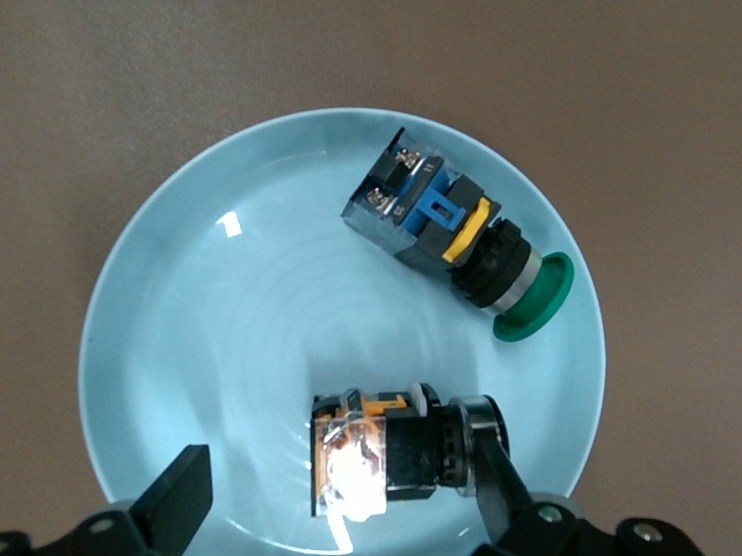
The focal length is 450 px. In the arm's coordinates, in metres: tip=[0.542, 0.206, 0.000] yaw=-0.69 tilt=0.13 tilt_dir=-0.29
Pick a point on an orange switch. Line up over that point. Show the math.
Orange switch: pixel (388, 455)
Going straight down, the gripper lands at: (346, 452)
Offset right in the picture: about 0.013 m
Offset up in the picture: about 0.006 m
Picture right, in the arm's axes = (cos(yaw), sin(yaw)) = (cos(-0.69), sin(-0.69)) = (0.771, -0.637)
Picture up, in the arm's axes = (-sin(yaw), cos(yaw)) = (0.637, 0.771)
Move = offset right * picture right + offset up * picture up = 0.013 * (0.771, -0.637) + 0.006 * (0.637, 0.771) = (0.014, -0.004) m
Goal = tip + move = (0.542, 0.206) + (0.014, -0.004) = (0.556, 0.202) m
Length of the move = sqrt(0.014^2 + (-0.004)^2) = 0.015 m
Already lined up (within 0.02 m)? 0.015 < 0.02, so yes
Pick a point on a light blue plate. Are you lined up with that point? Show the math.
Light blue plate: pixel (175, 301)
Going straight down, the gripper lands at: (346, 452)
Offset right in the picture: about -0.060 m
Offset up in the picture: about 0.057 m
Picture right, in the arm's axes = (cos(yaw), sin(yaw)) = (cos(-0.69), sin(-0.69)) = (0.771, -0.637)
Picture up, in the arm's axes = (-sin(yaw), cos(yaw)) = (0.637, 0.771)
Move = offset right * picture right + offset up * picture up = -0.060 * (0.771, -0.637) + 0.057 * (0.637, 0.771) = (-0.010, 0.082) m
Goal = tip + move = (0.542, 0.206) + (-0.010, 0.082) = (0.532, 0.288) m
Length of the move = sqrt((-0.010)^2 + 0.082^2) = 0.083 m
Lined up (within 0.02 m)? 0.083 >= 0.02, so no
